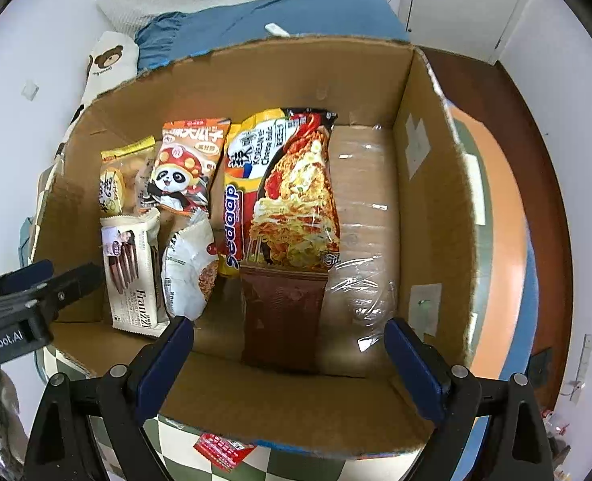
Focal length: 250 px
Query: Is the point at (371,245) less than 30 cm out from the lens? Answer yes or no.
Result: Yes
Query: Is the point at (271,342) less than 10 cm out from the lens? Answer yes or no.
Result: No
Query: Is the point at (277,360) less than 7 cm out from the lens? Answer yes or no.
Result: No
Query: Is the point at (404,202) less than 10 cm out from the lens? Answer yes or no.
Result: No
